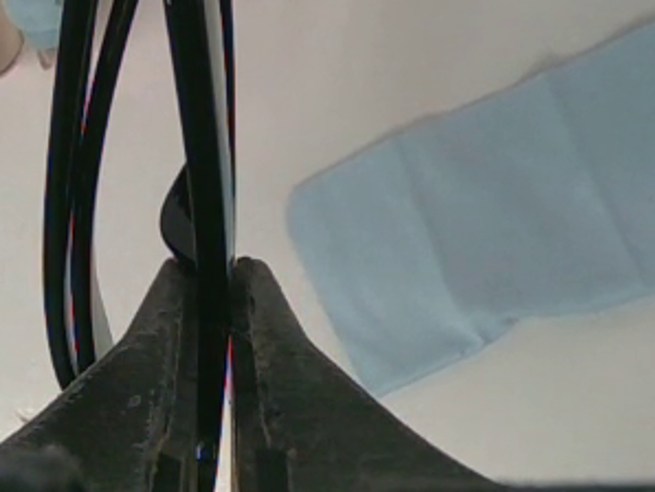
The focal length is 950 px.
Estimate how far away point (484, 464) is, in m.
0.27
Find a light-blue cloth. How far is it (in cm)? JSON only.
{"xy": [605, 183], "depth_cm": 26.0}
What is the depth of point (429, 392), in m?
0.27
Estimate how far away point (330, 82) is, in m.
0.29
